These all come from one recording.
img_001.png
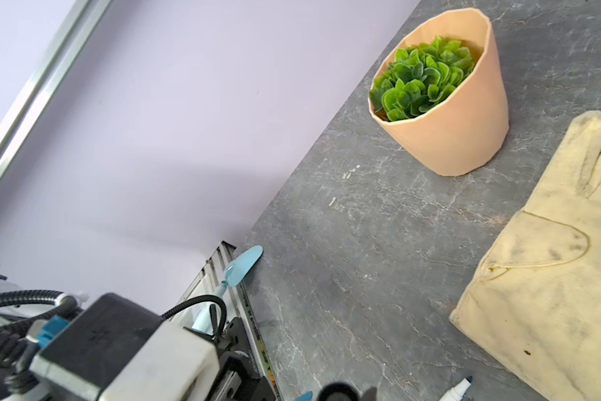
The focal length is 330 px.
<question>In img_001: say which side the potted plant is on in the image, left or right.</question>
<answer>right</answer>
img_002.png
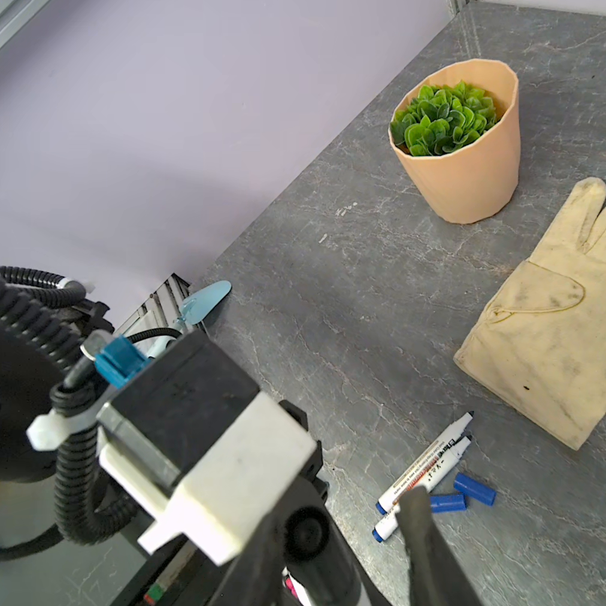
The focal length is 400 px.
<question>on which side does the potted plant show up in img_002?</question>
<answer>right</answer>
